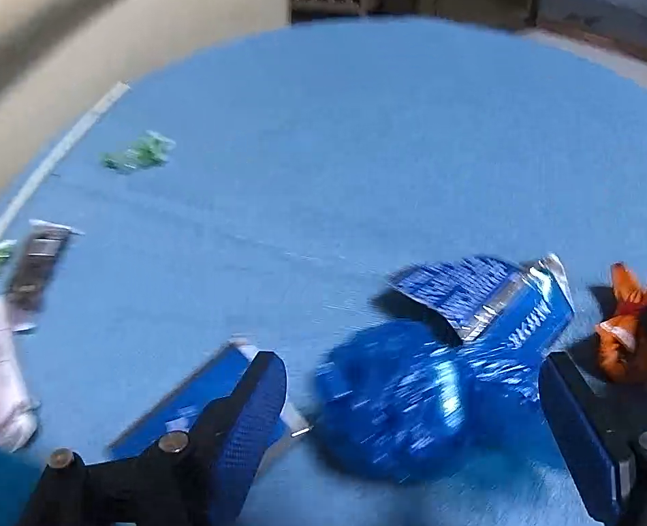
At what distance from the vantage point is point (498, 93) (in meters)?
0.38

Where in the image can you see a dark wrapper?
(39,265)

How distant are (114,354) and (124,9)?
542mm

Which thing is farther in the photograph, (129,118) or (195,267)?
(129,118)

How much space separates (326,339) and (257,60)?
391 millimetres

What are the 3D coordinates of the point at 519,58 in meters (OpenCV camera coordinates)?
(0.237, -0.260, 0.438)

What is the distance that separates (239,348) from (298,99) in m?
0.27

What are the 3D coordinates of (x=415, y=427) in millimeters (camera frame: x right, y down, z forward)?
(33, 63, 148)

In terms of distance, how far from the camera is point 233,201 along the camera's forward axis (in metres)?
0.31

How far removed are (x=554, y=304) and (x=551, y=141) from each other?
0.650 feet

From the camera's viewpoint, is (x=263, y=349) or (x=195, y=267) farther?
(x=195, y=267)

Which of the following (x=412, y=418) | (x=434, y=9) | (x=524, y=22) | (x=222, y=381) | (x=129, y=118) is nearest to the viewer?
(x=412, y=418)

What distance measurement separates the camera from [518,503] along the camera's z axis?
0.518ft

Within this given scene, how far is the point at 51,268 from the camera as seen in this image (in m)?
0.28

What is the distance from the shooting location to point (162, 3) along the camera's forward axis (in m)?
0.56

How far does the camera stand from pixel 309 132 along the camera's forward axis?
357 millimetres

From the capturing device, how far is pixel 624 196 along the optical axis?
0.896 ft

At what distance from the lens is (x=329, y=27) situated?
0.54 m

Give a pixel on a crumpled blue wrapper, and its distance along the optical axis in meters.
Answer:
(410, 394), 0.152 meters
